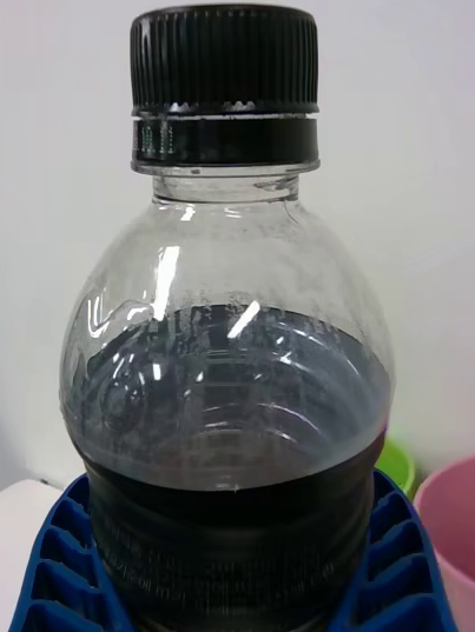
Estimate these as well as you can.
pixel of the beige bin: Not in frame.
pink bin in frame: 1.
